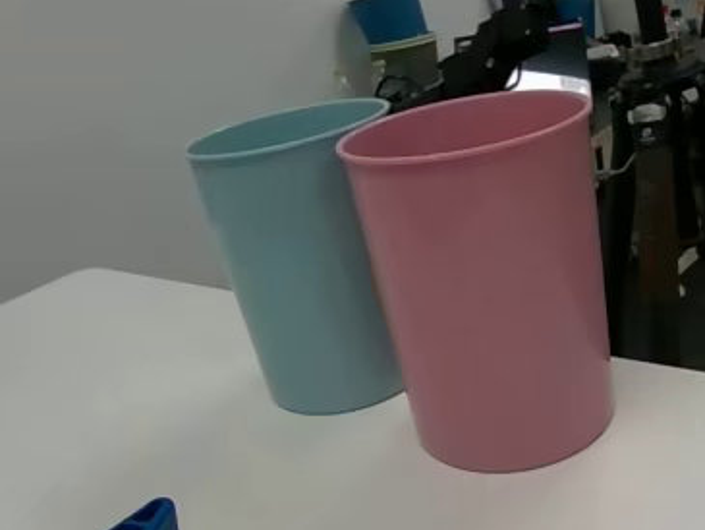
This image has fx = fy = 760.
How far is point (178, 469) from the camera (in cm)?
58.3
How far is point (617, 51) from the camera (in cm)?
244.8
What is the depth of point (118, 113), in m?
1.635
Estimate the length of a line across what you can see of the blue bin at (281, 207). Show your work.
Real size ≈ 26.4 cm
Edge pixels: (284, 113), (347, 410)
Apparent size = √((347 − 284)² + (410 − 113)²) = 304 px
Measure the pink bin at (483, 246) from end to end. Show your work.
Real size ≈ 26.5 cm
Edge pixels: (461, 100), (492, 470)
Apparent size = √((492 − 461)² + (470 − 100)²) = 371 px
